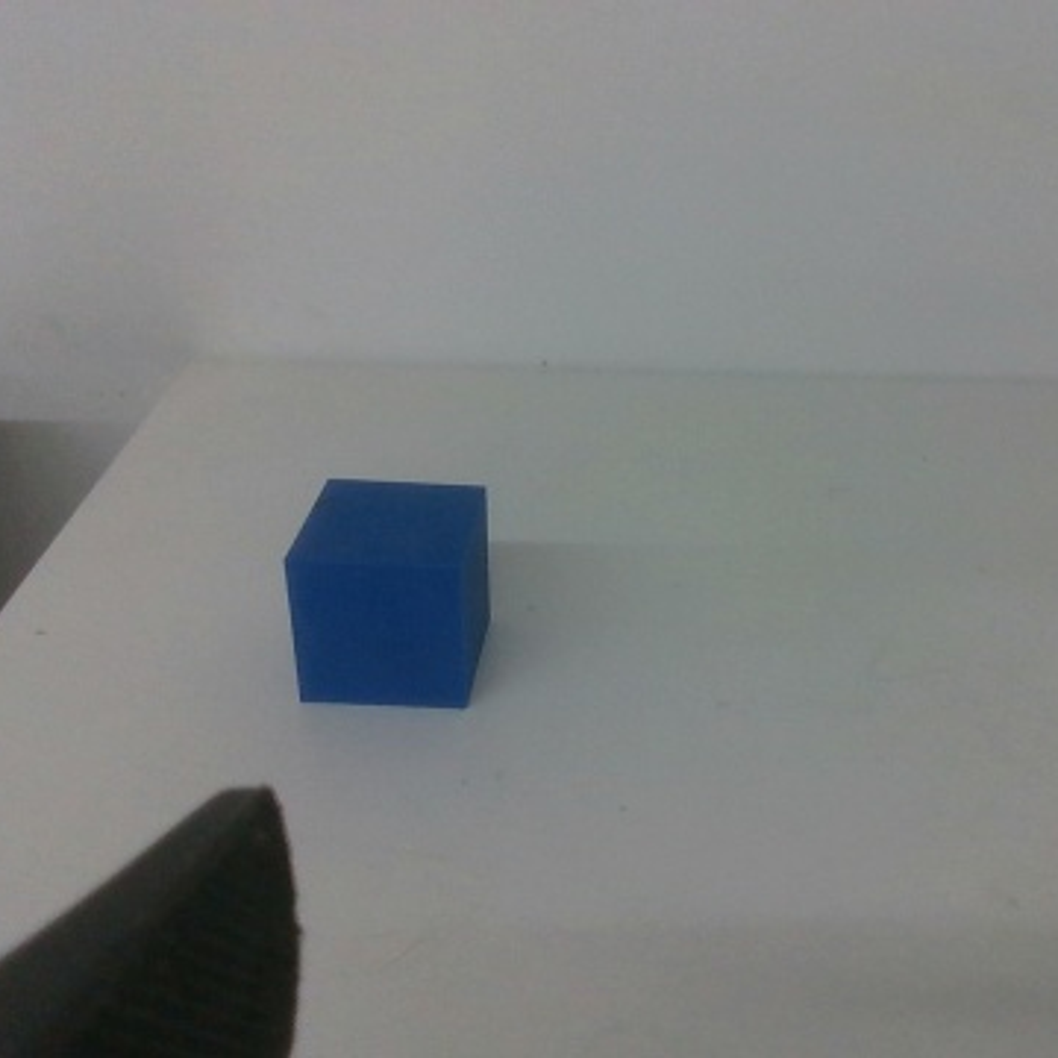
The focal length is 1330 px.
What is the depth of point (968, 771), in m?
0.393
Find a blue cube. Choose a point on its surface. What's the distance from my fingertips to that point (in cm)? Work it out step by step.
Where the fingertips would meet: at (720, 855), depth ≈ 11.9 cm
Blue cube: at (386, 598), depth ≈ 38.8 cm
Forward = object depth - fingertip depth = 38.8 - 11.9 = 26.9 cm
Right of the fingertips ≈ -8.9 cm
Down from the fingertips ≈ -1.0 cm
Distance = √(forward² + right² + down²) = √(26.9² + (-8.9)² + (-1.0)²) = 28.4 cm
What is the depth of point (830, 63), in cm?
58.2
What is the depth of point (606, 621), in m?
0.460
